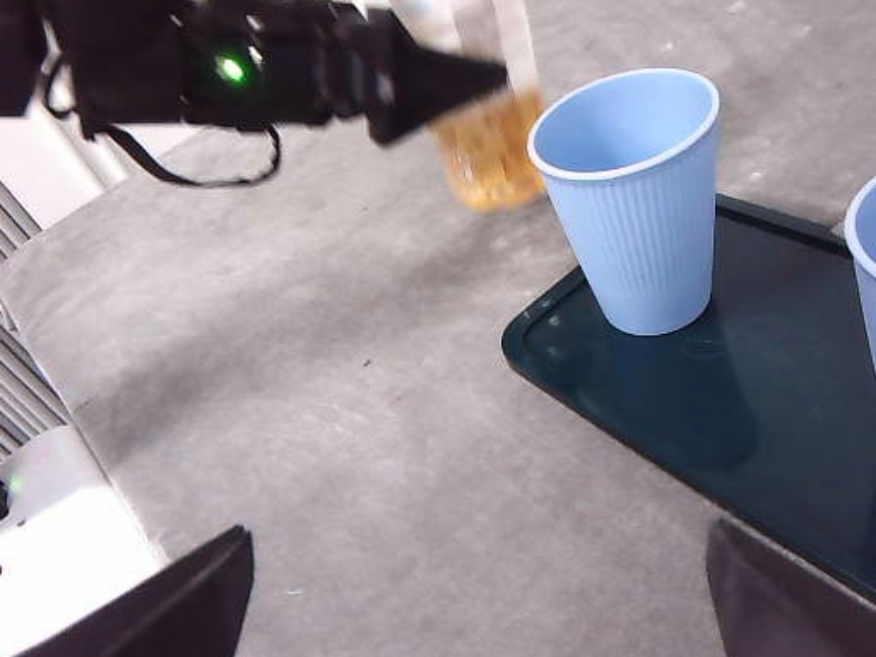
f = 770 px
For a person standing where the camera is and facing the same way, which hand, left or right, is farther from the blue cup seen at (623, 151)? left
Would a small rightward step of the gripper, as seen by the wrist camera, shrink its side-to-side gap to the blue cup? yes
